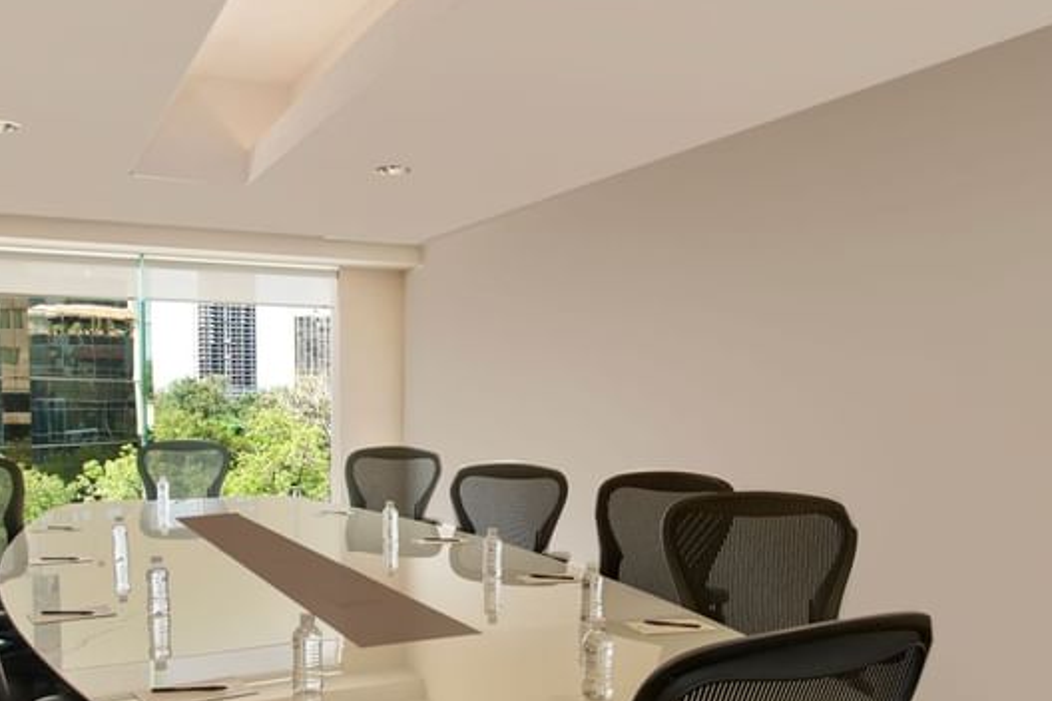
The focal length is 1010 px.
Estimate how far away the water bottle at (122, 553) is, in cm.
350.6
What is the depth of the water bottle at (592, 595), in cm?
287.4
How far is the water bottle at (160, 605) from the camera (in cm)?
288.3
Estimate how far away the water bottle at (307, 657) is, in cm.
221.7
